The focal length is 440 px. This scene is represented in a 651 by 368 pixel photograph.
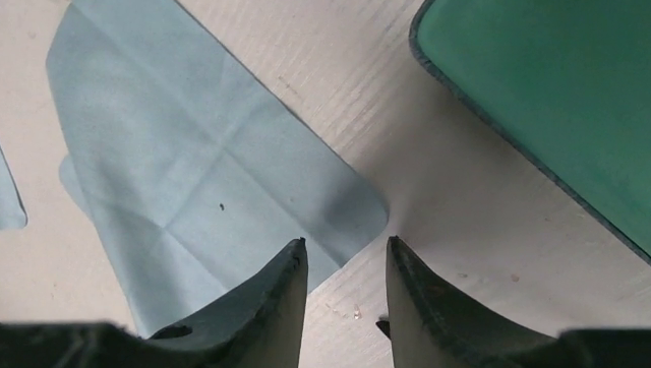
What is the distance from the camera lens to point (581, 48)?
105 millimetres

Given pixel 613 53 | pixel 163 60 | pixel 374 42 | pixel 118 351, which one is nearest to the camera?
pixel 118 351

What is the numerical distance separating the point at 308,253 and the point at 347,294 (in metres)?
0.02

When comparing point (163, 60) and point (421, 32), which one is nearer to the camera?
point (421, 32)

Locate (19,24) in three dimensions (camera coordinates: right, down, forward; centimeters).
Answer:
(-11.7, -6.1, 17.5)

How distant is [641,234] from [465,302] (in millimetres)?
67

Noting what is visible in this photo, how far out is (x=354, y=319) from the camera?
17.4cm

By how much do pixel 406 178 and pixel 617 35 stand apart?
0.07m

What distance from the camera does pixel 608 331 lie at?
0.103 ft

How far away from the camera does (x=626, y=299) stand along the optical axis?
12.8 cm

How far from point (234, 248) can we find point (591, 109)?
0.447ft

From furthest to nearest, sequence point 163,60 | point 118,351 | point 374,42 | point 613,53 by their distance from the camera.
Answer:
1. point 163,60
2. point 374,42
3. point 613,53
4. point 118,351

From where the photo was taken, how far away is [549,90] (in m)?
0.11

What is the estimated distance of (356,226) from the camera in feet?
0.51

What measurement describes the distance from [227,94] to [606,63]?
0.11 metres

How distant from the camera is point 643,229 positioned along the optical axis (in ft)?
0.38

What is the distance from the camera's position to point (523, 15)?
108mm

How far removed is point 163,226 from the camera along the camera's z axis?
193 mm

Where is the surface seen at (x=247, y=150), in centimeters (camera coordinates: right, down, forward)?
(-2.7, -1.2, 15.8)

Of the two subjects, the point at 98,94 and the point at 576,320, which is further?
the point at 98,94

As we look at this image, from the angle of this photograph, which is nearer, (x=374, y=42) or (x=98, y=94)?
(x=374, y=42)

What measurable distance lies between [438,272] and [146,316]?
0.15 metres

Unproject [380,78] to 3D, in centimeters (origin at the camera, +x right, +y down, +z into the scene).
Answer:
(1.6, -3.1, 13.0)
